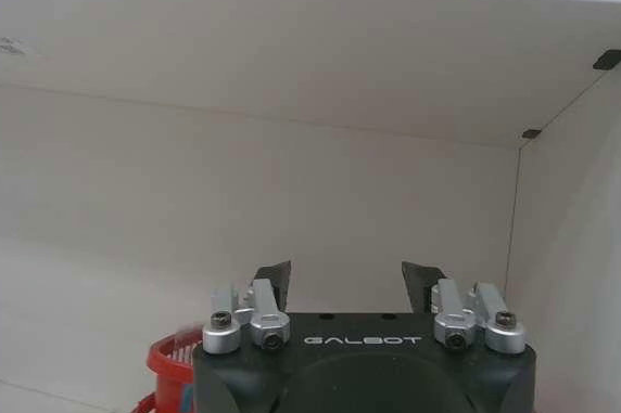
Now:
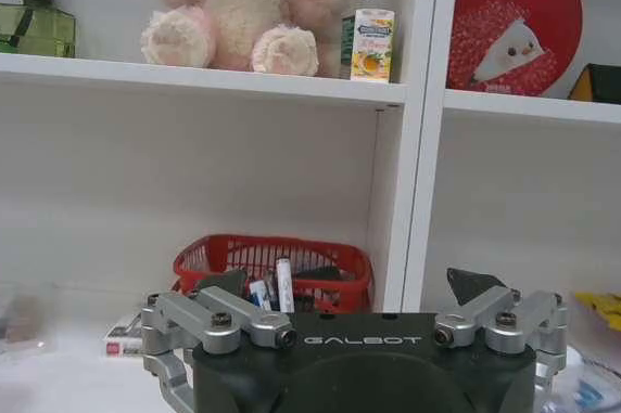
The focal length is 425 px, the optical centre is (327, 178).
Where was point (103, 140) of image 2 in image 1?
[116, 163]
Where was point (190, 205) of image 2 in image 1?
[213, 269]
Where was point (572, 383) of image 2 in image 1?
out of view
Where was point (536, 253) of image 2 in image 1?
out of view
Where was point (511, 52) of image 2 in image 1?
out of view
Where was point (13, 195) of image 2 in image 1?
out of view
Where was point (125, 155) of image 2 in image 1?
[139, 186]
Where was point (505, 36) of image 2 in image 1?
out of view
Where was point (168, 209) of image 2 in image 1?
[180, 272]
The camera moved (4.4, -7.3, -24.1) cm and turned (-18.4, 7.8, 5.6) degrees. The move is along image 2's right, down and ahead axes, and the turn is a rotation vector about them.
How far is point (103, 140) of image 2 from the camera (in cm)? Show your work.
In image 1: (116, 163)
Lens distortion: small
Without the rotation = (116, 163) rotated by (18.4, -7.8, -5.6) degrees = (14, 40)
Disparity in y = 40 - 140 = -100 px
Pixels from centre = 40 - 178 = -138 px
Depth = (focal length · move down - pixels from centre · move ahead) / disparity = (425 · (-7.3) - (-138) · (-24.1)) / (-100) = (-3102.5 - 3325.8) / (-100) = -6428.3 / (-100) = 64.3 cm
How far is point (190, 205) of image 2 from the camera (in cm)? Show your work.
In image 1: (213, 269)
Lens distortion: small
Without the rotation = (213, 269) rotated by (18.4, -7.8, -5.6) degrees = (154, 146)
Disparity in y = 146 - 205 = -59 px
Pixels from centre = 146 - 178 = -32 px
Depth = (focal length · move down - pixels from centre · move ahead) / disparity = (425 · (-7.3) - (-32) · (-24.1)) / (-59) = (-3102.5 - 771.2) / (-59) = -3873.7 / (-59) = 65.7 cm
